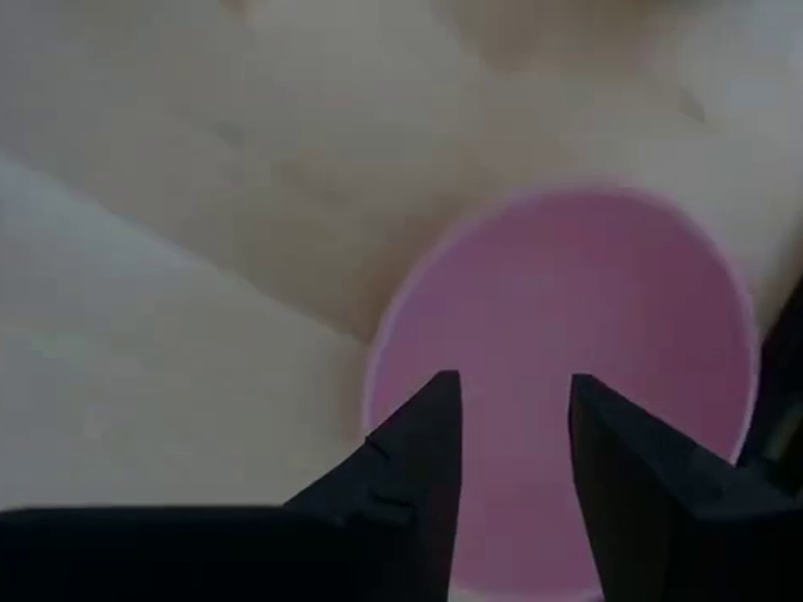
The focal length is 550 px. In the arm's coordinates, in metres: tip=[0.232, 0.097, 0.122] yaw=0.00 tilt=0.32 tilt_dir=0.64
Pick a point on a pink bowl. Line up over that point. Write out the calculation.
Pink bowl: at (567, 318)
Going straight down, the gripper lands at: (407, 296)
Error right in the image: about 0.069 m
Error up in the image: about -0.011 m
Image right, in the arm's axes = (cos(yaw), sin(yaw)) = (cos(0.00), sin(0.00)) = (1.000, 0.000)
Image up, in the arm's axes = (-sin(yaw), cos(yaw)) = (0.000, 1.000)
Move = error right * image right + error up * image up = 0.069 * (1.000, 0.000) + (-0.011) * (0.000, 1.000) = (0.069, -0.011) m
Goal = tip + move = (0.232, 0.097) + (0.069, -0.011) = (0.301, 0.086) m
Distance to move = sqrt(0.069^2 + (-0.011)^2) = 0.070 m
Lined up before the move (within 0.02 m)? 0.070 >= 0.02, so no
